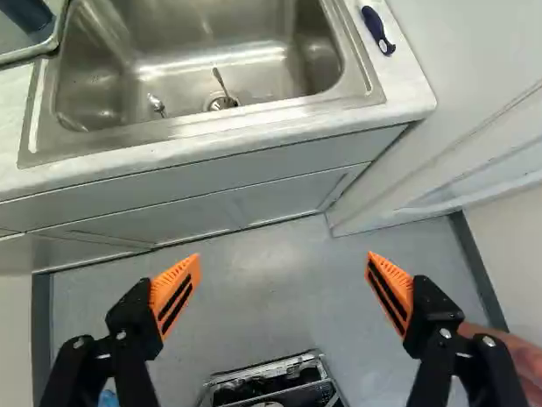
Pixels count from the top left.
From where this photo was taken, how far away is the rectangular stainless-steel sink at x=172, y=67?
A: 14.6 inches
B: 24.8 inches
B
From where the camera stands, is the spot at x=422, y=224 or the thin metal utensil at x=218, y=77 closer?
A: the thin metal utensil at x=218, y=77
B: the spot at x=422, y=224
A
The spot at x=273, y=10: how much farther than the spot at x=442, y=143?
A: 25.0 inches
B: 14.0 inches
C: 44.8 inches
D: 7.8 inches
D
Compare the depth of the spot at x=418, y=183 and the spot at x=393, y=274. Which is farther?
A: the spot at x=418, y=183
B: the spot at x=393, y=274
A
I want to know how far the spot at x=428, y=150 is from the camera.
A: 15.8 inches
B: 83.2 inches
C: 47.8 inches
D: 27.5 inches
A
